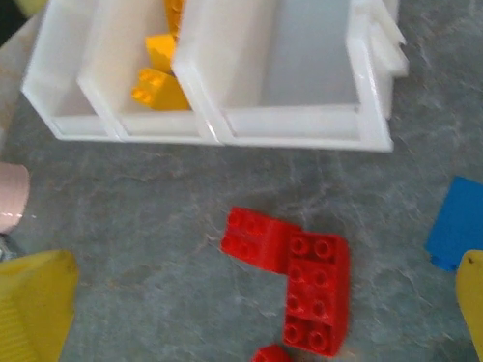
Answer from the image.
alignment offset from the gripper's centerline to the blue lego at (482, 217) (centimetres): 9.5 to the right; 3.7 down
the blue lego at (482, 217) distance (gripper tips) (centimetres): 12.0
